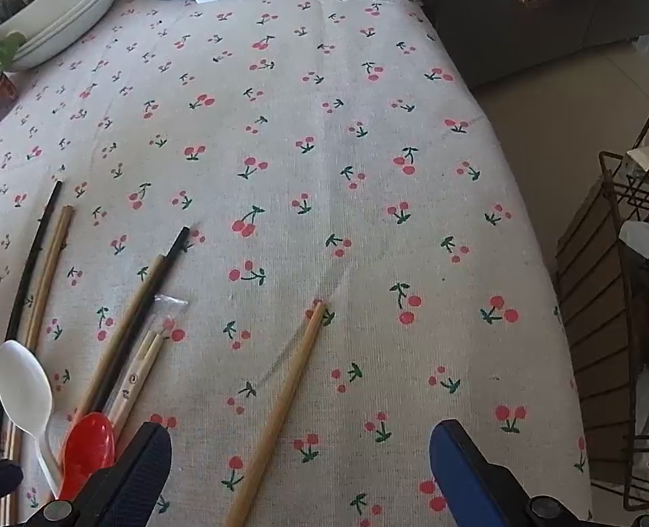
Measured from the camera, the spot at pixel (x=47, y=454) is fifteen centimetres away.
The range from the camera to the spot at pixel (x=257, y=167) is twenty-one centimetres.
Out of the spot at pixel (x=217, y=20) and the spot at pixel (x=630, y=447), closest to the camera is the spot at pixel (x=630, y=447).
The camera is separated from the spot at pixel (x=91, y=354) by eighteen centimetres.
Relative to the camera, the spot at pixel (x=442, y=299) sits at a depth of seventeen centimetres.
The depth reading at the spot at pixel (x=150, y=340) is eighteen centimetres.
